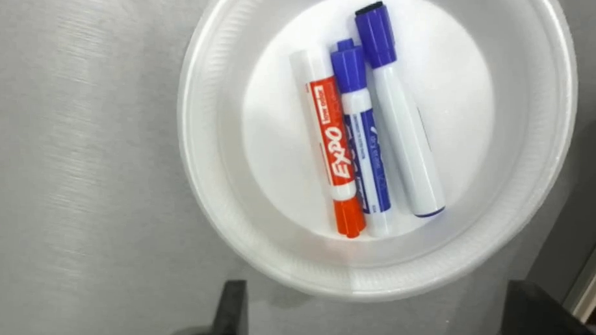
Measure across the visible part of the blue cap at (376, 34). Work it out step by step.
True size: about 1.7 cm
Edge pixels: (361, 39), (392, 30)
Apparent size = sqrt((392 - 361)^2 + (39 - 30)^2) = 32 px
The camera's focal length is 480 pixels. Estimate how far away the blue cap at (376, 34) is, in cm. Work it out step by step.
Depth = focal length * true size / apparent size = 480 * 1.7 / 32 = 25.5 cm
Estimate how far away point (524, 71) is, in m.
0.267
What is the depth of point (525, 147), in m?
0.281
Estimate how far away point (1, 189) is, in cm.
32.6
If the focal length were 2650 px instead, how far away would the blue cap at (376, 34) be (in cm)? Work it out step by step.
Depth = focal length * true size / apparent size = 2650 * 1.7 / 32 = 140.8 cm
